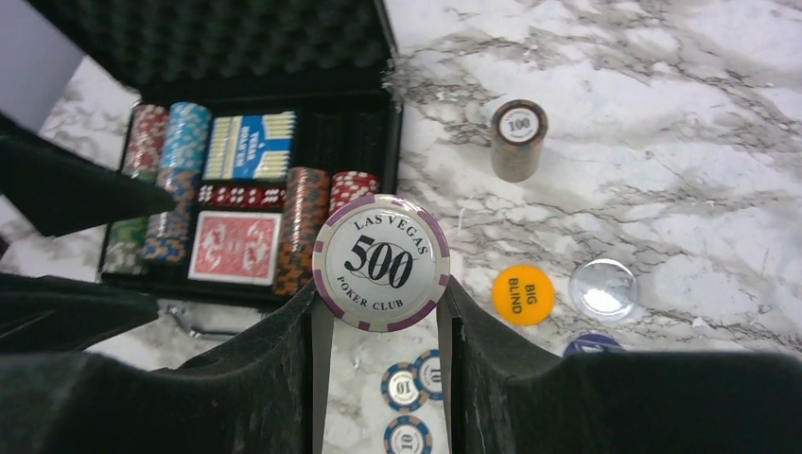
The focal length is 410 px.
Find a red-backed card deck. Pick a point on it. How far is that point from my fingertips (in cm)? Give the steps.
Where the fingertips would meet: at (388, 282), depth ≈ 14.9 cm
Red-backed card deck: at (235, 246), depth ≈ 38.0 cm
Forward = object depth − fingertip depth = 38.0 − 14.9 = 23.1 cm
Right of the fingertips ≈ -15.1 cm
Down from the fingertips ≈ -0.3 cm
Total distance = √(forward² + right² + down²) = √(23.1² + (-15.1)² + (-0.3)²) = 27.6 cm
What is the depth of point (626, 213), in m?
0.326
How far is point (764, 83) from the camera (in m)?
0.320
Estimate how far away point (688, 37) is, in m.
0.341
